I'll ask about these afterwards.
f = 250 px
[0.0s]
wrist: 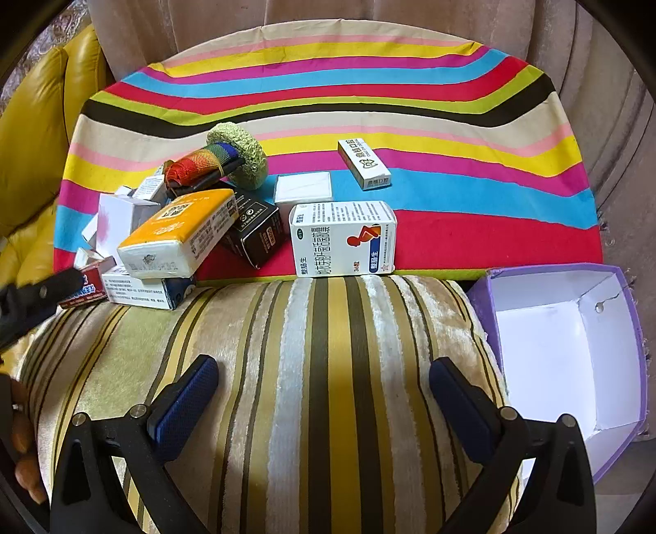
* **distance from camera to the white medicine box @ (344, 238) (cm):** 15.0
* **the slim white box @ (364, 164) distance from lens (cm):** 23.1
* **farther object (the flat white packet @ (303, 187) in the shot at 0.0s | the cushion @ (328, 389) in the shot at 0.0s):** flat white packet
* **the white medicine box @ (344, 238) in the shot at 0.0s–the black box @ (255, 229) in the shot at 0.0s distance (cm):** 6.3
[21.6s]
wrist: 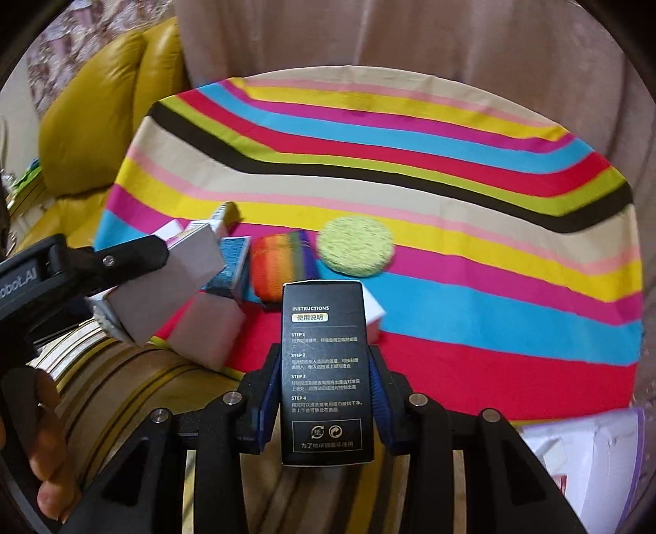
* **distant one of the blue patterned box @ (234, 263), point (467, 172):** point (467, 172)
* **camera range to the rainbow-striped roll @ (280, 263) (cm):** 21.2
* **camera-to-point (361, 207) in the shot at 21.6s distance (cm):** 30.9
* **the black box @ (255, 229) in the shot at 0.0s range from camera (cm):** 16.7
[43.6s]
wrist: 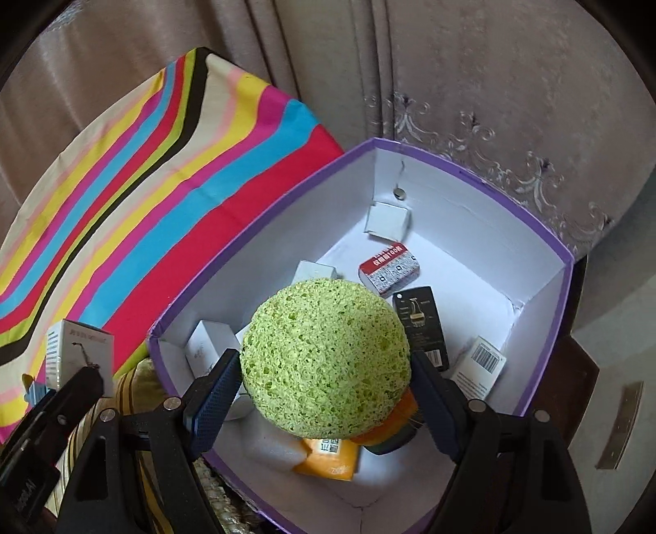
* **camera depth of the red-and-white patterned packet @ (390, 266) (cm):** 25.8
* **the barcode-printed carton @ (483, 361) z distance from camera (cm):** 18.6
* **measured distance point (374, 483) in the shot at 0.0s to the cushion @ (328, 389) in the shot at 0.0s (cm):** 4.3
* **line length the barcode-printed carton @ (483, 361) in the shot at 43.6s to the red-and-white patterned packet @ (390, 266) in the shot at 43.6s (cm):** 13.5
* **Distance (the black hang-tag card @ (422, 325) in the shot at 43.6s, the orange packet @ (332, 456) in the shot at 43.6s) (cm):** 14.3
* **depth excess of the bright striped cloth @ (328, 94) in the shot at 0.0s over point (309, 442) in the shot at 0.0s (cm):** 29.5
